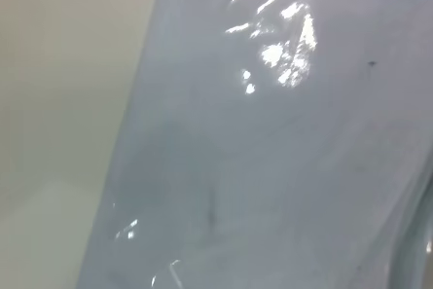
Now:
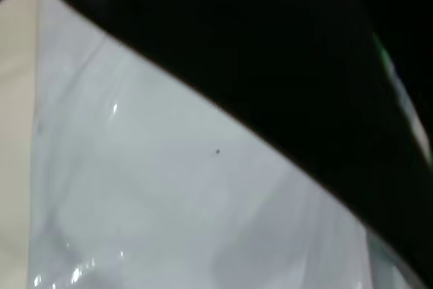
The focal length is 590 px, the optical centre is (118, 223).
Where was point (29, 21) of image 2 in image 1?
out of view
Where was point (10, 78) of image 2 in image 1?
out of view
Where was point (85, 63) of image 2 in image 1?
out of view
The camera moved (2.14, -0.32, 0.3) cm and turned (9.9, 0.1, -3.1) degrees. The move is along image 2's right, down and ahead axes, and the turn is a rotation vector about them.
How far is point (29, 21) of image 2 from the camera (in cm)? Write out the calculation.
In image 1: out of view, so can't triangulate
Estimated depth ≈ 35.2 cm
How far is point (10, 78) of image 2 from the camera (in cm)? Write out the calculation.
In image 1: out of view, so can't triangulate
Estimated depth ≈ 34.7 cm
